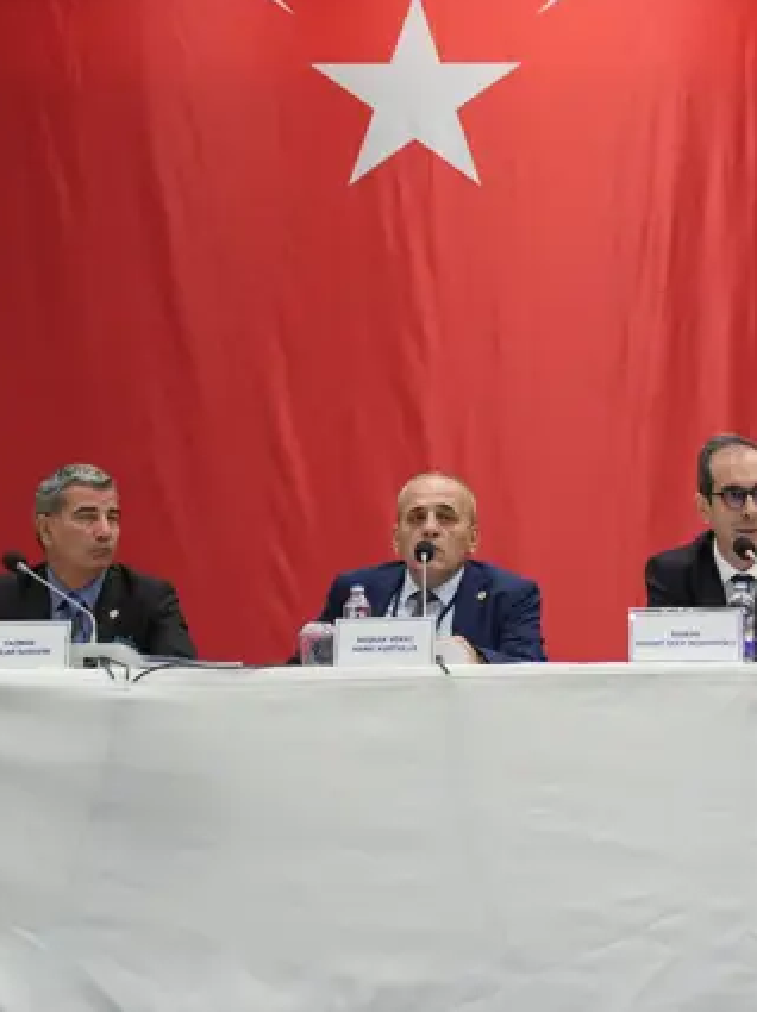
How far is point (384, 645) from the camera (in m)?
6.070
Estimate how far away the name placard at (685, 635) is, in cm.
605.0
